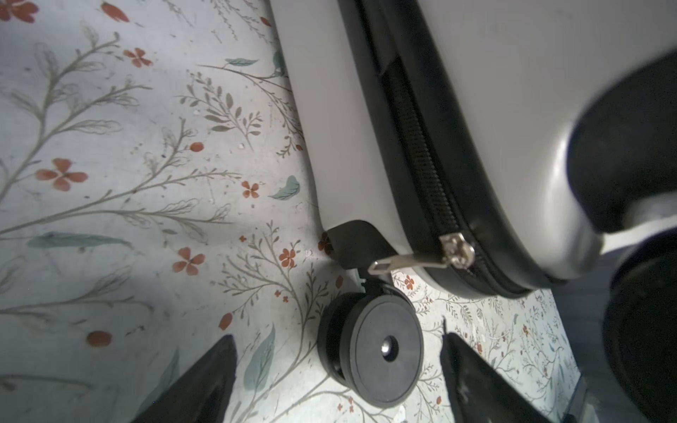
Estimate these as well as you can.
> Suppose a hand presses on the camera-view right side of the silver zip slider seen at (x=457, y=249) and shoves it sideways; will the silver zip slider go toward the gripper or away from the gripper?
Toward the gripper
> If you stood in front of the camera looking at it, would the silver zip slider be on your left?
Yes
